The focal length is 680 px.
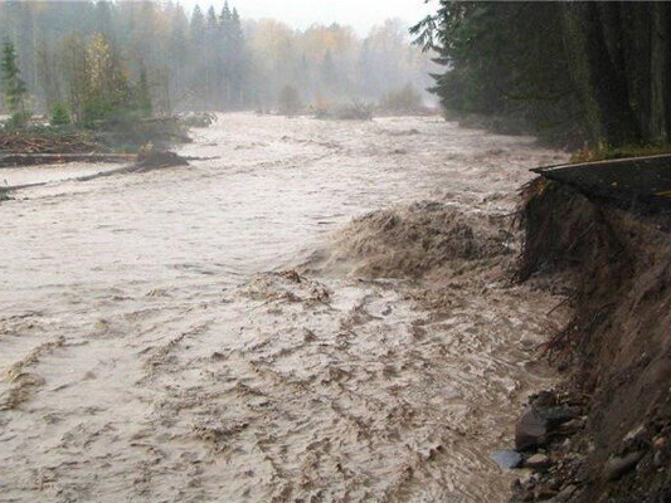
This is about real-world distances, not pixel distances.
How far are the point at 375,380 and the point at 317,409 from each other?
0.71 m

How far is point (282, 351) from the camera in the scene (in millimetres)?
6151

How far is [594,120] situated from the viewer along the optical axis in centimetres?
741

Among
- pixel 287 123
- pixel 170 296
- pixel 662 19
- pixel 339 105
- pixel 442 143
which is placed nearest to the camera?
pixel 662 19

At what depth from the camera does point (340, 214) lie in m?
13.0

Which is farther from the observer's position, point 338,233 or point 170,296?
point 338,233

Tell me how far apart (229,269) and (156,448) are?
4.91 meters

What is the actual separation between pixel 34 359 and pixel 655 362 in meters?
4.90

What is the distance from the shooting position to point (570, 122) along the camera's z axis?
705 inches

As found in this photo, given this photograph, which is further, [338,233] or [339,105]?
[339,105]

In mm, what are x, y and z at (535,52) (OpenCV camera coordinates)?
(3348, -3339, 11535)

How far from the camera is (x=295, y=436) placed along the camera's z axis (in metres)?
4.59

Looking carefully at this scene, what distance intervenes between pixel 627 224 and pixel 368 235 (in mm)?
6009

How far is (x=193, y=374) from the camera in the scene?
18.5 feet

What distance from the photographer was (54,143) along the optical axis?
2366cm

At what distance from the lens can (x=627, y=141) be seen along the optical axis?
7041mm

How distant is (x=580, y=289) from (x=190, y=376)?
3127 millimetres

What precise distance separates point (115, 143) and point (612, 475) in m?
25.9

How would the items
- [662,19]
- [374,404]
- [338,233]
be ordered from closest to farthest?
[374,404] < [662,19] < [338,233]

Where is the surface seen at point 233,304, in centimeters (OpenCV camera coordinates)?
(-113, 59, 756)

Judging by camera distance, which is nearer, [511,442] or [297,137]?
[511,442]

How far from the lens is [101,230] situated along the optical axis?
11.6 meters

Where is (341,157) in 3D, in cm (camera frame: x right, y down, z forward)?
(22, -325, 2376)
